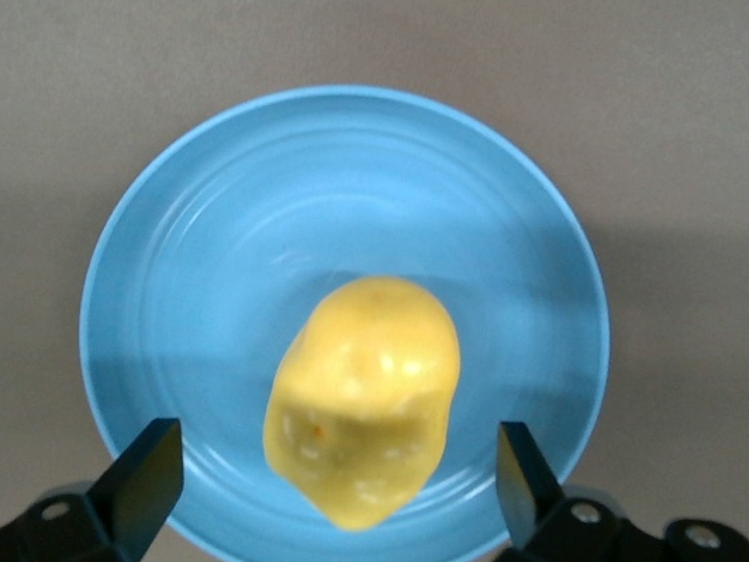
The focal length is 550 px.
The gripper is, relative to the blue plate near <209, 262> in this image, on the right.
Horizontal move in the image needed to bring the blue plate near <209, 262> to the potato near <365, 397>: right.
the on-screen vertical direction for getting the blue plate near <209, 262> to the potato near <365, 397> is down
